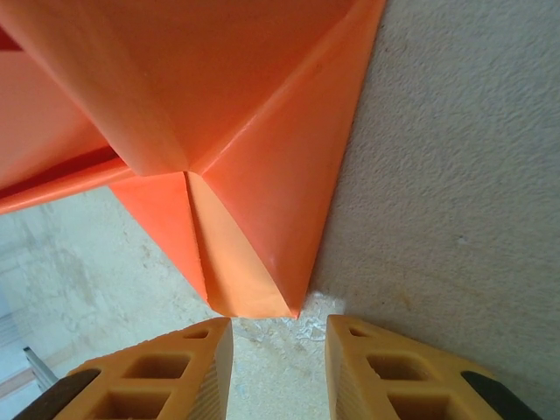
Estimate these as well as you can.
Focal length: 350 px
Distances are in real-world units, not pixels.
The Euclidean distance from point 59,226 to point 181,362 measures 211 millimeters.
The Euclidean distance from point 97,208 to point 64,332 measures 232 millimeters.
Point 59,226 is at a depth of 237 millimeters.
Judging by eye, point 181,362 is 72 millimeters from the camera.
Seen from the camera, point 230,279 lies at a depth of 120 millimeters.
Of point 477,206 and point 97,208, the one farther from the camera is point 97,208.
